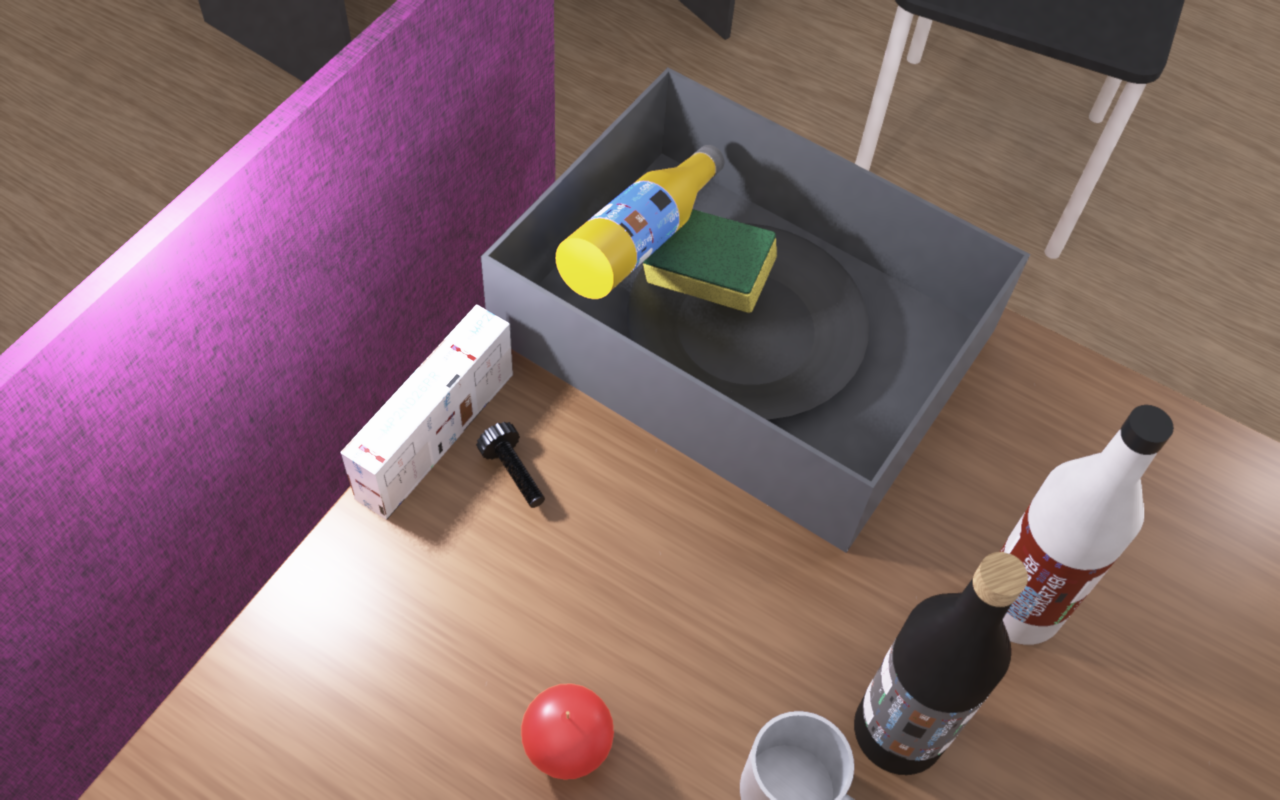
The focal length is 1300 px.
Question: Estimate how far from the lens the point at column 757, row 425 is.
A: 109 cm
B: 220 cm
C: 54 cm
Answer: A: 109 cm

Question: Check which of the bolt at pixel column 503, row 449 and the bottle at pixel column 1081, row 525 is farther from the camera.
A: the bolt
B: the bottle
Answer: A: the bolt

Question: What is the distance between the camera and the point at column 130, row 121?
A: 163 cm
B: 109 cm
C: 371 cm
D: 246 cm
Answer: D: 246 cm

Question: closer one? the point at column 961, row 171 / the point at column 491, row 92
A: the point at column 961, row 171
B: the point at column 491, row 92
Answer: B: the point at column 491, row 92

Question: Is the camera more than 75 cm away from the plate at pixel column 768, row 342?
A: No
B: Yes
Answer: B: Yes

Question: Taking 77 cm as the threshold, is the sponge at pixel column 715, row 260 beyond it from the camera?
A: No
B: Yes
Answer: B: Yes

